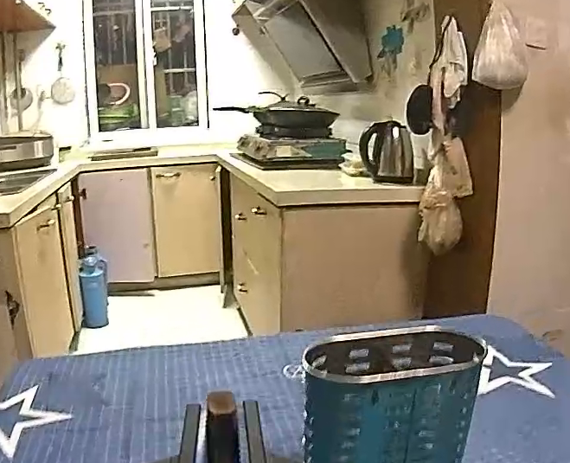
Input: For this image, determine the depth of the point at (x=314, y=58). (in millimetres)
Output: 2456 mm
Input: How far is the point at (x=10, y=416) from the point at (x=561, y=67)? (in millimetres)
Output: 1662 mm
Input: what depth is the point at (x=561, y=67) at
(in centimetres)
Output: 144 cm
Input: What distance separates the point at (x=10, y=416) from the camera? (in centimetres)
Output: 54 cm
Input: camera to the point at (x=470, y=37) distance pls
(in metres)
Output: 1.41 m
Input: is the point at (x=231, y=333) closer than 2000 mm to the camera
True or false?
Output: false
